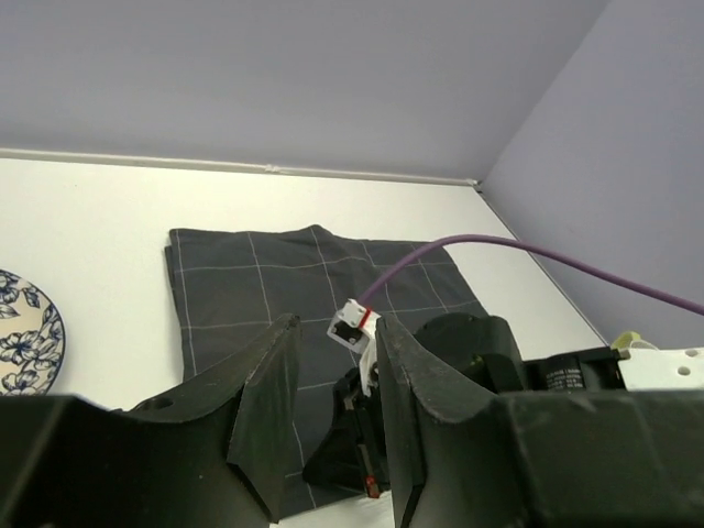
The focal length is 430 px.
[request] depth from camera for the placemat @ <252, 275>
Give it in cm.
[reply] About 55.6 centimeters.
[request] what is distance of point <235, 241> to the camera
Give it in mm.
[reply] About 591 millimeters.
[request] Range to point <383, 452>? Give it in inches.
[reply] About 13.9 inches.
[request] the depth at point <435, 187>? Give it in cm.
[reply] About 93.8 centimeters.
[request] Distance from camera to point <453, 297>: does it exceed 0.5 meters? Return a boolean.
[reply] True
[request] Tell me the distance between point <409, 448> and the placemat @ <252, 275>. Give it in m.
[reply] About 0.513 meters.
